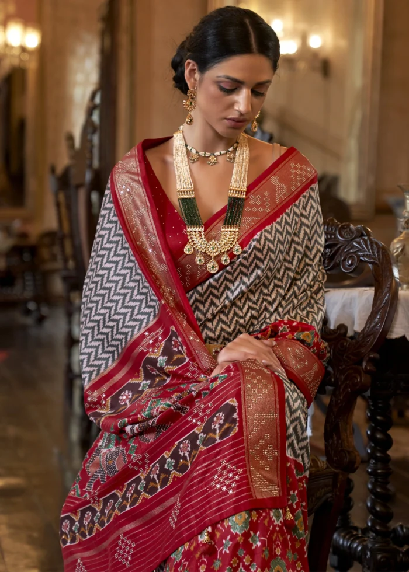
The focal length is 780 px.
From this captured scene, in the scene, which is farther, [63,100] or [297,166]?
[63,100]

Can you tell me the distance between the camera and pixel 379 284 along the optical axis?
2.14 metres

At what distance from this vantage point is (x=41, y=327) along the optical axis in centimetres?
921

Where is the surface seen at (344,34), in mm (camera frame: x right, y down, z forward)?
(1441, -2591, 8016)

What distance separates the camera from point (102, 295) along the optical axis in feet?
6.98

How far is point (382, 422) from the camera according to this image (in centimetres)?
228

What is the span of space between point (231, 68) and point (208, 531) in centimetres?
116

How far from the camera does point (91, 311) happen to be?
2.14m

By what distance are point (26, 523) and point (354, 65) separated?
6386mm

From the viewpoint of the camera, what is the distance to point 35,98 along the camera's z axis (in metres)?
11.7

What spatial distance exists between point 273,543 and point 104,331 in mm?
796

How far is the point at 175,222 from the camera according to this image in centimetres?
217

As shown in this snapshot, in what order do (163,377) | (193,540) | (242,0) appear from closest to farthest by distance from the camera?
(193,540)
(163,377)
(242,0)

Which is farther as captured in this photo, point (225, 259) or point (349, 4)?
point (349, 4)

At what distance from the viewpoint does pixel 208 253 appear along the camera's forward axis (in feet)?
6.91

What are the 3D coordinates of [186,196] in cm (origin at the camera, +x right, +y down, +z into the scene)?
(-5, -25, 221)

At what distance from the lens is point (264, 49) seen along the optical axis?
2.04 m

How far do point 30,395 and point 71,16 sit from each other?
7759mm

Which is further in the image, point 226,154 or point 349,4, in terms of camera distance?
point 349,4

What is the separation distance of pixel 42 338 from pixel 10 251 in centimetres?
226

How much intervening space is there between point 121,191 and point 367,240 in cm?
72

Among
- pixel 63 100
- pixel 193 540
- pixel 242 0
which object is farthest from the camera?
pixel 63 100

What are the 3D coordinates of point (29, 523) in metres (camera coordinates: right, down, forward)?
(-0.64, 0.87, 2.86)
